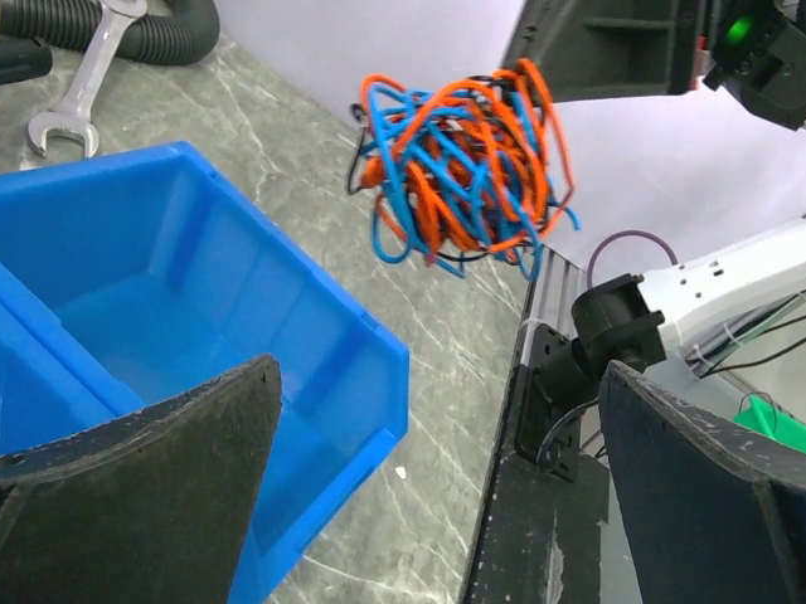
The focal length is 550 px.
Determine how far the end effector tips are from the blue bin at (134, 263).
33.0 centimetres.
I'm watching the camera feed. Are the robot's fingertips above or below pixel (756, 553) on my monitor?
Above.
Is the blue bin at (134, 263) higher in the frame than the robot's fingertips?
Yes.
